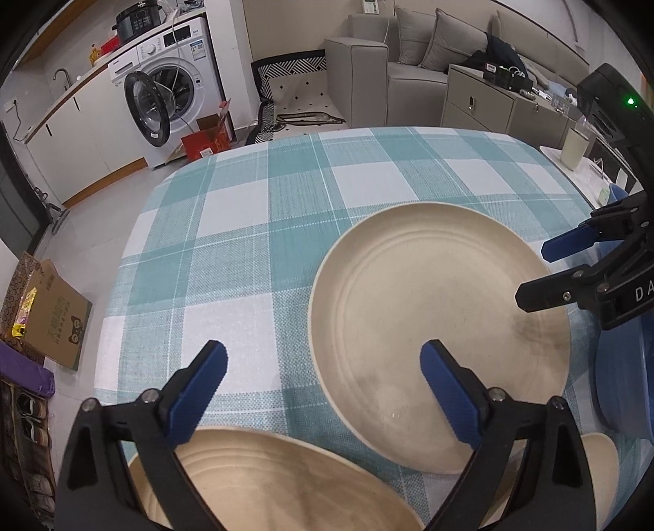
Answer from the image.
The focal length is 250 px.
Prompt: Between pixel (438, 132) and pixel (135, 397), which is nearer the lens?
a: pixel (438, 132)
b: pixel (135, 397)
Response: b: pixel (135, 397)

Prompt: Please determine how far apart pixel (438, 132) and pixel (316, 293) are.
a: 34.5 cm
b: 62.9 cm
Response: a: 34.5 cm

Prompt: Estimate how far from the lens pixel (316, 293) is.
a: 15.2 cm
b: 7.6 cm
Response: a: 15.2 cm

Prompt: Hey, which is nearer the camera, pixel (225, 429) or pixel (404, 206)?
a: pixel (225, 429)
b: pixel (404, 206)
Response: a: pixel (225, 429)

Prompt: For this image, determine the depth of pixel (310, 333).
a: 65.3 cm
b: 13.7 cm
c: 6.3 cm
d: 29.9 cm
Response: b: 13.7 cm

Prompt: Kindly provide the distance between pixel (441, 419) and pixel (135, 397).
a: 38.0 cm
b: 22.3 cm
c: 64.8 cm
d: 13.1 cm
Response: b: 22.3 cm

